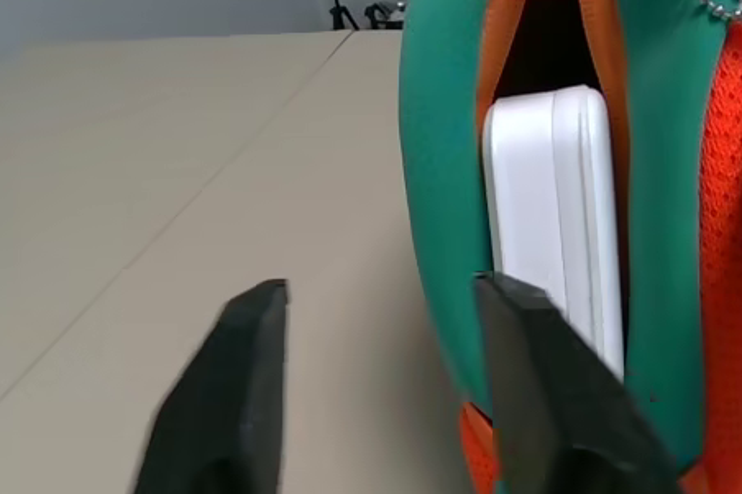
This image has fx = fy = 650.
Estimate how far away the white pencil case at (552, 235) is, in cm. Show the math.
Actual size ≈ 3.0 cm
Edges: (491, 240), (615, 230)
Apparent size = sqrt((615 - 491)^2 + (240 - 230)^2) = 124 px
Depth = focal length * actual size / apparent size = 650 * 3.0 / 124 = 15.7 cm
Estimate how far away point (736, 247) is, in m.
0.145
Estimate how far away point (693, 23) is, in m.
0.136
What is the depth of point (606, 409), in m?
0.085
